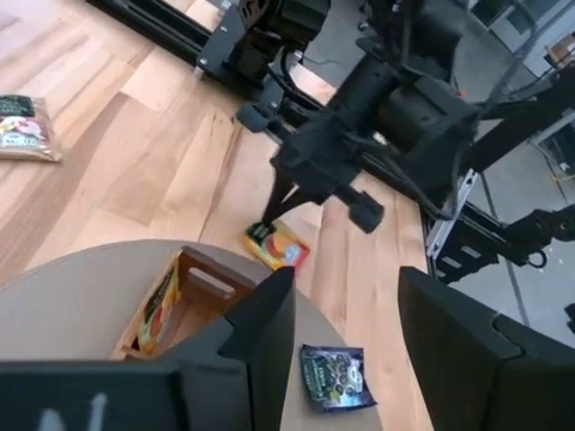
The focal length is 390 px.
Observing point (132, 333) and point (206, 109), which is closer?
point (132, 333)

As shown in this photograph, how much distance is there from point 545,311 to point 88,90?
2.953 meters

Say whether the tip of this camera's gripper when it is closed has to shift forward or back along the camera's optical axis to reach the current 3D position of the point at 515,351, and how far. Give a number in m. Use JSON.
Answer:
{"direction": "back", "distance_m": 0.051}

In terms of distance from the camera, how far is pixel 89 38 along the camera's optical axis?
0.460 m

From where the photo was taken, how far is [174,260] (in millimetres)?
289

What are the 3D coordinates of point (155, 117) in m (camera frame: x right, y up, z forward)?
(-0.148, 0.110, 0.447)

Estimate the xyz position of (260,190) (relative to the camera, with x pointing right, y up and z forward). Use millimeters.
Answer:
(-32, 30, 474)

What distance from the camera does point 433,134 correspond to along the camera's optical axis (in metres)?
0.290

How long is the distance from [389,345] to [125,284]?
29.7 centimetres

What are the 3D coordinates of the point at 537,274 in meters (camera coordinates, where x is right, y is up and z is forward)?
(1.838, -0.436, 2.717)

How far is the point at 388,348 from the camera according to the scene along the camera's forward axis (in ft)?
1.452

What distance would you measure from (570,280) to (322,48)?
2711 millimetres

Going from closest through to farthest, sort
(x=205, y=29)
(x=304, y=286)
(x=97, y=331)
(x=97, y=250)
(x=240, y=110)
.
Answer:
(x=97, y=331) → (x=97, y=250) → (x=240, y=110) → (x=304, y=286) → (x=205, y=29)

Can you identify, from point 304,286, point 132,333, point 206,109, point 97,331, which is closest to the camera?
point 132,333

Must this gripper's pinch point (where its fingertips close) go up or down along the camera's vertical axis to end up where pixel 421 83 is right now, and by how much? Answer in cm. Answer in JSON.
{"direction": "up", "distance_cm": 12.7}

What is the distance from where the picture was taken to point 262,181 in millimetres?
485

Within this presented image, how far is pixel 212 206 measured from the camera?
421 mm

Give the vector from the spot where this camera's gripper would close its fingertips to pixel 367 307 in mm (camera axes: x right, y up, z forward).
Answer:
(79, -90, 352)

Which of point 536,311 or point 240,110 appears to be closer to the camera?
point 240,110

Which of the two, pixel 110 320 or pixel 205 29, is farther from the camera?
pixel 205 29

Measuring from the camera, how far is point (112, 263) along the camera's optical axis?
33.1 centimetres

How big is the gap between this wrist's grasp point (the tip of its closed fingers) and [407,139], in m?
0.226

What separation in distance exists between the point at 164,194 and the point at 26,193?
0.371 ft

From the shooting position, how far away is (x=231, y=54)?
1.774 ft

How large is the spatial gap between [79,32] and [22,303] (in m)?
0.327

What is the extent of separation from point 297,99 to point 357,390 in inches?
16.29

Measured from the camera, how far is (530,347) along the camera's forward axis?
0.058 metres
